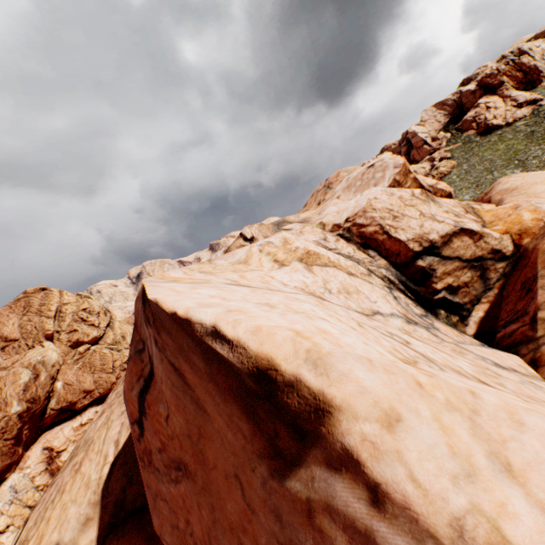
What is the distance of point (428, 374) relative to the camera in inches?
149

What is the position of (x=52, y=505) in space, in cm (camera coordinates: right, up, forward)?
(-771, -815, 954)

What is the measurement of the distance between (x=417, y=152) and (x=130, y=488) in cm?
8896

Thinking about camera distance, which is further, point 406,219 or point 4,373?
point 4,373

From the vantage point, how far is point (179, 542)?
5.72 m

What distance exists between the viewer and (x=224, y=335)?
10.6ft

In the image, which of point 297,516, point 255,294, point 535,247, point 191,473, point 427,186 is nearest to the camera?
point 297,516

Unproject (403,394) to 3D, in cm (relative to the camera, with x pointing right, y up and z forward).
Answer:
(138, -129, 287)

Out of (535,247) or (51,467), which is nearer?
(535,247)

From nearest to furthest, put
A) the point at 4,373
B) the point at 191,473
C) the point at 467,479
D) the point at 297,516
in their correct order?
1. the point at 467,479
2. the point at 297,516
3. the point at 191,473
4. the point at 4,373

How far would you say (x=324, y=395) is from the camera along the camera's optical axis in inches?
104

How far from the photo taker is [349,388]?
105 inches

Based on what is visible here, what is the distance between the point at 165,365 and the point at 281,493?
239 cm

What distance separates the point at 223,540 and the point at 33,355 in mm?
59547

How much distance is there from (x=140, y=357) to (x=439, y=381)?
565 cm

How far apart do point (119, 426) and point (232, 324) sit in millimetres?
10475

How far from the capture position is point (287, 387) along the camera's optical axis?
2.74 m

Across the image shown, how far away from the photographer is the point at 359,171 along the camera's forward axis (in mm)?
21906

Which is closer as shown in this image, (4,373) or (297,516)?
(297,516)

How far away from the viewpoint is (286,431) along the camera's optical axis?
2785 mm

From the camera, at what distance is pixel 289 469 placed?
2.78 meters

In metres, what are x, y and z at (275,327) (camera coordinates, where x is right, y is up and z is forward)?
(0.04, -0.65, 3.25)

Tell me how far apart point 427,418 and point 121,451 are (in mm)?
10927
